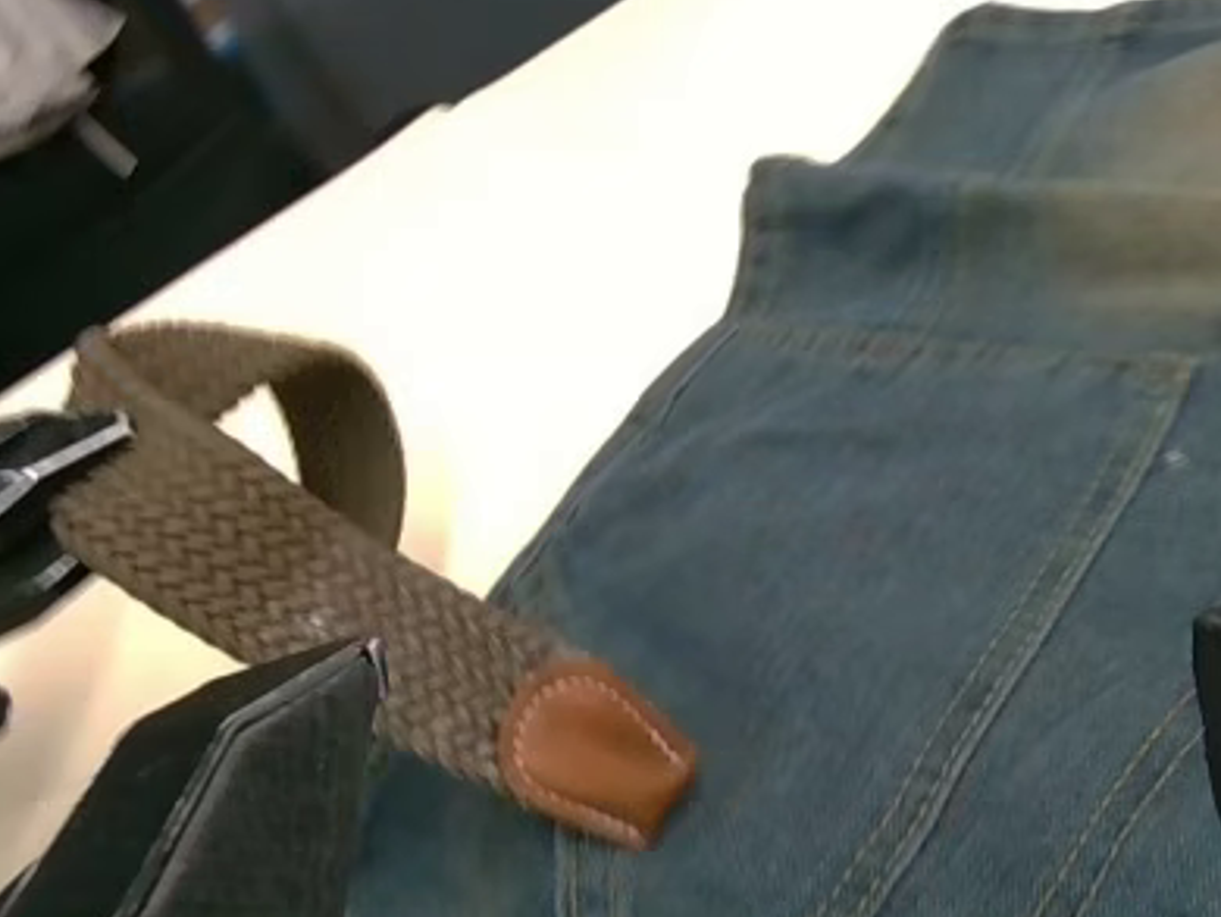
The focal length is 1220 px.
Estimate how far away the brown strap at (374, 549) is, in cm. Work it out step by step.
Physical span ≈ 13.0 cm
Edges: (73, 387), (627, 685)
Span in the image = sqrt((627 - 73)^2 + (685 - 387)^2) = 629 px
Distance from the camera = focal length * physical span / span in the image = 1220 * 13.0 / 629 = 25.2 cm
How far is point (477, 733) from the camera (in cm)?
24.2
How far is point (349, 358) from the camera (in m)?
0.306
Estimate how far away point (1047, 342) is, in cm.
32.5
